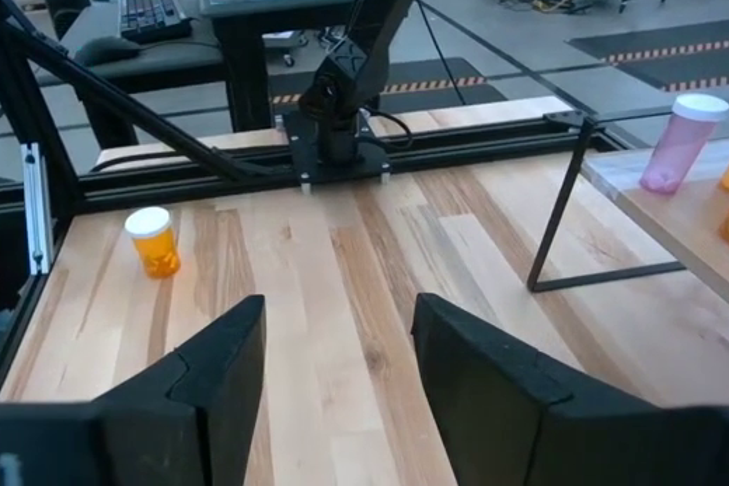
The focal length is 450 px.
- Looking at the wrist camera feed, what's the up/down separation between the pink bottle at (700,108) and the gripper's pointing line? Measure in meters. Round it.
- Up by 0.03 m
- What forward advance puts the fingertips level with the pink bottle at (700,108)? Measure in meters. Round it.
- 0.19 m
- How far does the camera sit from the white cap at (147,221)? Measure in meters. Round it.
- 0.46 m
- Is the white cap at (147,221) on the gripper's right or left side?
- Left
- You're trying to reach the pink bottle at (700,108). Move left or right?
- Right
